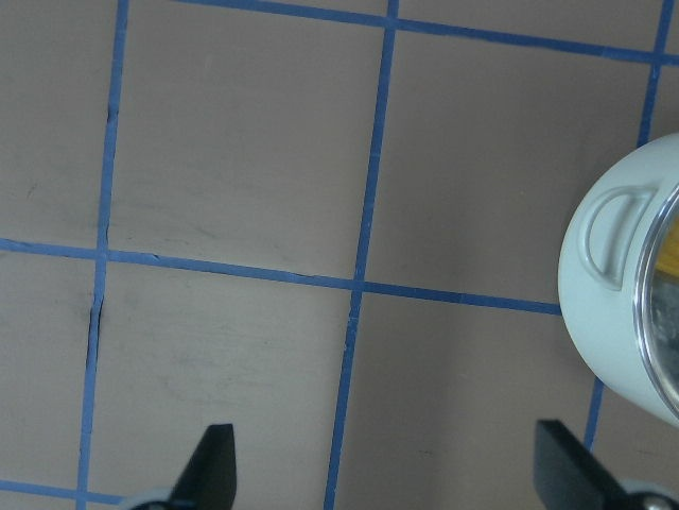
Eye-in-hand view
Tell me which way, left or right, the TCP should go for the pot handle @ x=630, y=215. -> right
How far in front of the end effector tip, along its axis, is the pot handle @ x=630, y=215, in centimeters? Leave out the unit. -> 19.5
